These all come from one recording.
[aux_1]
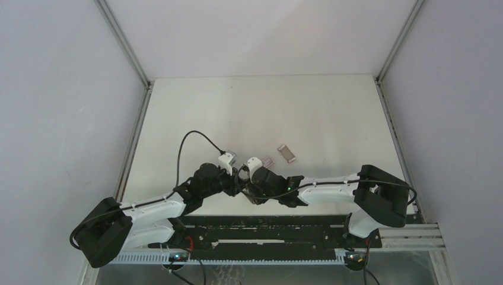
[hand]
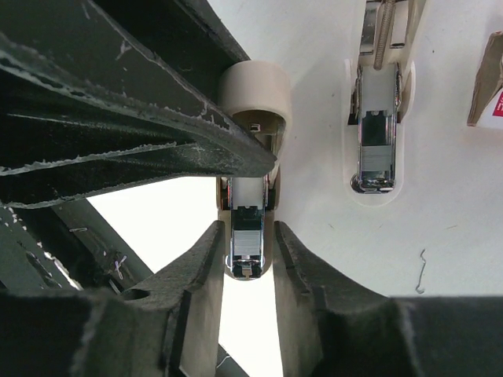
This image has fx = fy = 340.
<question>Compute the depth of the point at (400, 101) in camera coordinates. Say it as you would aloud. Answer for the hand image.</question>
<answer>Fourteen centimetres.</answer>
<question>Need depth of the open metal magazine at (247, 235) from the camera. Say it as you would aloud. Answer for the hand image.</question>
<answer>Fourteen centimetres.</answer>
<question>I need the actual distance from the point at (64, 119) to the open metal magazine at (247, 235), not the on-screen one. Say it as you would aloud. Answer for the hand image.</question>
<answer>Nine centimetres.</answer>
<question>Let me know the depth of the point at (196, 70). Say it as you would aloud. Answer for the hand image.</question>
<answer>Ten centimetres.</answer>
